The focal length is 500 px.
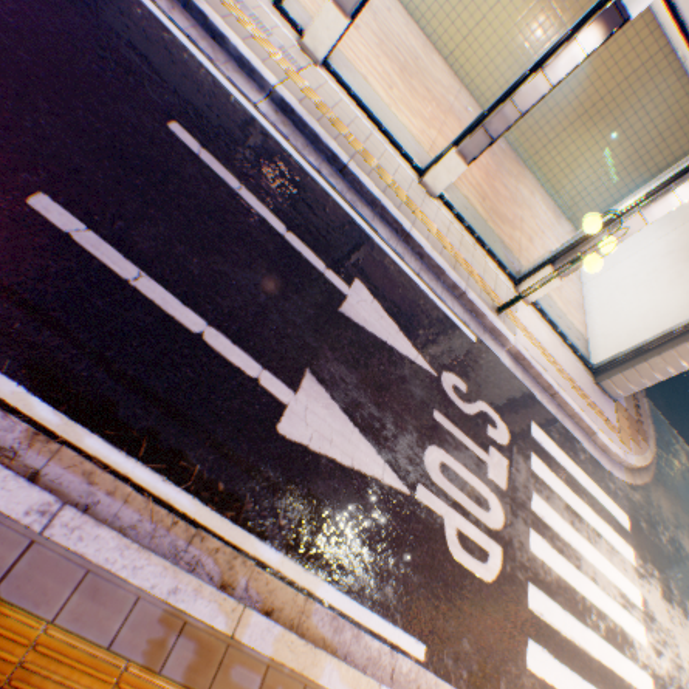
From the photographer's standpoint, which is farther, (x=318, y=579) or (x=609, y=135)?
(x=609, y=135)

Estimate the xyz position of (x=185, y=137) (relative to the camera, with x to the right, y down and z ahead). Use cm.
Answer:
(-175, -227, 604)

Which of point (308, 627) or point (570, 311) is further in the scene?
point (570, 311)

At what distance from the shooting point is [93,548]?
10.1 ft

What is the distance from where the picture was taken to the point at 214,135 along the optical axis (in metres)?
6.41

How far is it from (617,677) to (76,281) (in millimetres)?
8106

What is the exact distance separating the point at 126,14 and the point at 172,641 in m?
6.75

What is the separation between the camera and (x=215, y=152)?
6266 millimetres

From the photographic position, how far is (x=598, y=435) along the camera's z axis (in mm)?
9410

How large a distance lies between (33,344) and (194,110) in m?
3.84

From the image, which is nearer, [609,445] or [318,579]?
[318,579]

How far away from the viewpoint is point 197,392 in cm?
438

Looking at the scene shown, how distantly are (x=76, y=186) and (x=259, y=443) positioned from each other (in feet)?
8.99

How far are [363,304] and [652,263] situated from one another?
30.2 feet

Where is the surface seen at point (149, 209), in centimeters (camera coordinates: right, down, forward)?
(-184, -125, 513)

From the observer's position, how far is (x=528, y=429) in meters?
8.03

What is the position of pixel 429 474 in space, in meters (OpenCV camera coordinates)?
(1.04, 1.59, 5.80)

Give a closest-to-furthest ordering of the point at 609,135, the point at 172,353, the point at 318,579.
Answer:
the point at 318,579
the point at 172,353
the point at 609,135

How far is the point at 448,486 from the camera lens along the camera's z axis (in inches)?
232

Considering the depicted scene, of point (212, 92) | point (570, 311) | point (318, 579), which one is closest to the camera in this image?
point (318, 579)

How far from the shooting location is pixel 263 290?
558cm

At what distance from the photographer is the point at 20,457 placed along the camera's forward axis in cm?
329

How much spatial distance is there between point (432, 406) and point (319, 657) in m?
3.64
